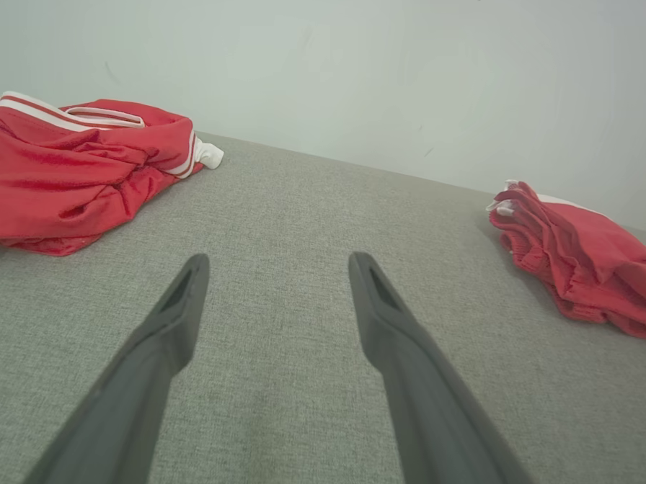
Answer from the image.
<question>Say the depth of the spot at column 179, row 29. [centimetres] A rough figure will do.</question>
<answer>54</answer>
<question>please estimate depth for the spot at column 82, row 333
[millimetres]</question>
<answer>175</answer>
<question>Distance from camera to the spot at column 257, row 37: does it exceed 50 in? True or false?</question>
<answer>False</answer>
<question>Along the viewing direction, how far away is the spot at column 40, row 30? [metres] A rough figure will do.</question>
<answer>0.51</answer>
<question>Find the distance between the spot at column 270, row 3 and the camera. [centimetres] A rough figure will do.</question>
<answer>54</answer>
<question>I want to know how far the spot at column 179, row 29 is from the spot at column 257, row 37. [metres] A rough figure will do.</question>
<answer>0.13</answer>
